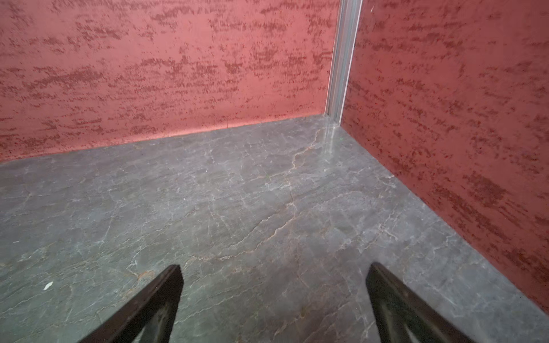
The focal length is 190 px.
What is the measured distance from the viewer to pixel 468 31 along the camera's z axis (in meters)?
0.228

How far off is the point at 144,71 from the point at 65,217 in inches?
10.39

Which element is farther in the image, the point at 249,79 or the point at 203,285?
the point at 249,79

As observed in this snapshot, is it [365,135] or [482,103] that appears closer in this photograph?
[482,103]

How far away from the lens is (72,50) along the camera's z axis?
1.087 feet

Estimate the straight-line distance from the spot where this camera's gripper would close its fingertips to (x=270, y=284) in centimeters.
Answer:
11.4

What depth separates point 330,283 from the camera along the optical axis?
0.630 ft

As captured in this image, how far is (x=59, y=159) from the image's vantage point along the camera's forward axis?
37.3cm

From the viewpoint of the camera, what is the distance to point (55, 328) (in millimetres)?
170

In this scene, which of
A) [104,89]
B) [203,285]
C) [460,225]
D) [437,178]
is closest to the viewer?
[203,285]

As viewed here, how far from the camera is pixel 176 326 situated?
0.169 metres

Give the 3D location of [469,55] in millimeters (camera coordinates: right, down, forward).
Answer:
(237, -124, 230)

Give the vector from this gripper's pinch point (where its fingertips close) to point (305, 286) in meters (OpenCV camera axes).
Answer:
(0.033, 0.059, 0.096)

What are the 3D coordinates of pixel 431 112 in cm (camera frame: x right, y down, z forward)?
(23.5, -7.5, 28.4)

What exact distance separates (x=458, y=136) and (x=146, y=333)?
0.359 m

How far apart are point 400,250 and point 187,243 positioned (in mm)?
244

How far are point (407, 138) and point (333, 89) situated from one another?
219 mm

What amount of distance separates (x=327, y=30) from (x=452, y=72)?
264 mm

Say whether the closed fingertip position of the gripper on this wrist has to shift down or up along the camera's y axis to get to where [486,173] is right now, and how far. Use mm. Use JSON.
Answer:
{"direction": "up", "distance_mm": 44}

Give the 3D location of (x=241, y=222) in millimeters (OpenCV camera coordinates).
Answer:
(-39, 66, 250)

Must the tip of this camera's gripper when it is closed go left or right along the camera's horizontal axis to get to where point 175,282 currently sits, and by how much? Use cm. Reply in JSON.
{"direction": "left", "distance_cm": 4.5}

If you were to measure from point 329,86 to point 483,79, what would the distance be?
0.984ft

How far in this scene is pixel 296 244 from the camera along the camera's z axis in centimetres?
22.5

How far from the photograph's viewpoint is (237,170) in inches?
13.04

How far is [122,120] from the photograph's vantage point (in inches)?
16.32

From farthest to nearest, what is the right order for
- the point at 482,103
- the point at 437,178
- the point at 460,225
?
the point at 437,178
the point at 460,225
the point at 482,103

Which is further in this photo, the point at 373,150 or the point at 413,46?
the point at 373,150
